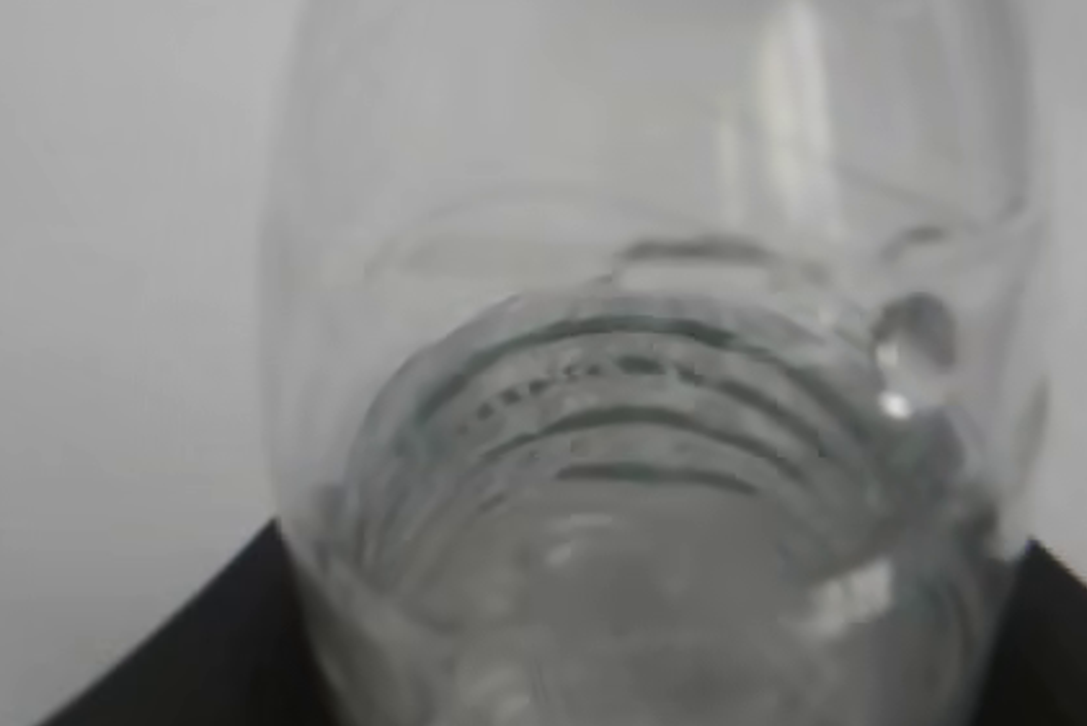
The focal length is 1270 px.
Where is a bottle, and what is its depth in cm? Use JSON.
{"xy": [651, 277], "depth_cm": 25.0}
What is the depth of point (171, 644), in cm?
9.0
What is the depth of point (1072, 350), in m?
0.24
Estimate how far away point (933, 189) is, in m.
0.28
